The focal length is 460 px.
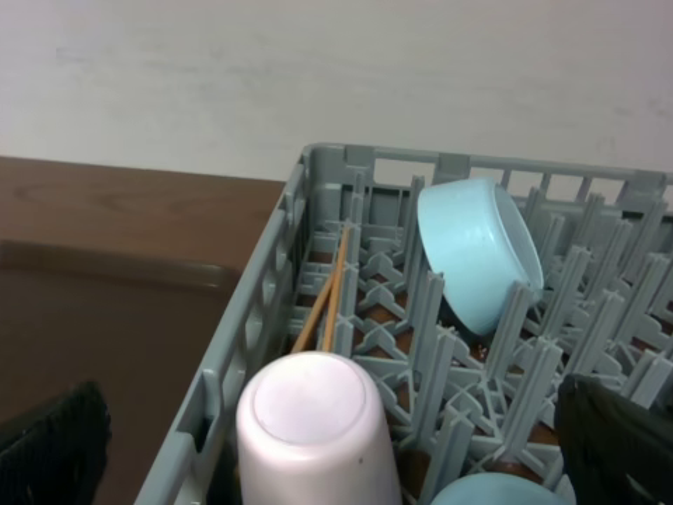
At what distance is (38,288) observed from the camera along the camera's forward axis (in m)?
0.383

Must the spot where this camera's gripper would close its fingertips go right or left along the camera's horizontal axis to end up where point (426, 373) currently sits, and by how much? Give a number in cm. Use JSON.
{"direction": "right", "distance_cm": 5.2}

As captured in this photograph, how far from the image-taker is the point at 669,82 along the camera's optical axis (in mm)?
525

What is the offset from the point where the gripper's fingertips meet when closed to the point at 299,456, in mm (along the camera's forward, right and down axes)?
(62, -9, 36)

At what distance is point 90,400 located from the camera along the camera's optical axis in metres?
0.090

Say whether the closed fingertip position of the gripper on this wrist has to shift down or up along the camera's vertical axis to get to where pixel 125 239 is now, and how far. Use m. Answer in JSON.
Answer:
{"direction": "up", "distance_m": 0.048}

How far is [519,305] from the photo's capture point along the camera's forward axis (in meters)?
0.284

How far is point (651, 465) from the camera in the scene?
65 millimetres

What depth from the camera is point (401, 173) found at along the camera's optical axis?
18.97 inches

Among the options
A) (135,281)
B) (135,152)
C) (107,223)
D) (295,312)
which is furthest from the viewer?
(135,152)

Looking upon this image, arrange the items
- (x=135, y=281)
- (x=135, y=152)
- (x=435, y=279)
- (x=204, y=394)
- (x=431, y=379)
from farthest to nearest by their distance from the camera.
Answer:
1. (x=135, y=152)
2. (x=135, y=281)
3. (x=435, y=279)
4. (x=431, y=379)
5. (x=204, y=394)

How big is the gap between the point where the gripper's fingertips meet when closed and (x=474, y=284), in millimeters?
220

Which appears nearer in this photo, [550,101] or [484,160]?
[484,160]

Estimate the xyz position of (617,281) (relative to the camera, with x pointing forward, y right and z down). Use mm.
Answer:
(418, 254, 26)

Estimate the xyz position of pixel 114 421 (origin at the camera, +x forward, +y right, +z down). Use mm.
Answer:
(277, -139, 105)

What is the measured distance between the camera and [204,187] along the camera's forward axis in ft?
1.936

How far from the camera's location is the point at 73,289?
0.385 metres

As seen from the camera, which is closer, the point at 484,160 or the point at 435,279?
the point at 435,279

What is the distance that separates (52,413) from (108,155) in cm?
63.2

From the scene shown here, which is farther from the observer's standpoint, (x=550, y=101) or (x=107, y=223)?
(x=550, y=101)

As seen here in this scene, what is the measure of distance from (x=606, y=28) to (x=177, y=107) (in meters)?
0.514

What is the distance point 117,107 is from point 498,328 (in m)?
0.549

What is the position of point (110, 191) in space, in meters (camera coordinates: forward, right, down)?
(0.564, -0.287, -0.077)

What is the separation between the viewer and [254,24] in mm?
531

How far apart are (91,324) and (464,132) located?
18.21 inches

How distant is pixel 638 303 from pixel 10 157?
0.774 meters

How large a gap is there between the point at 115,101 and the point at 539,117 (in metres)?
0.539
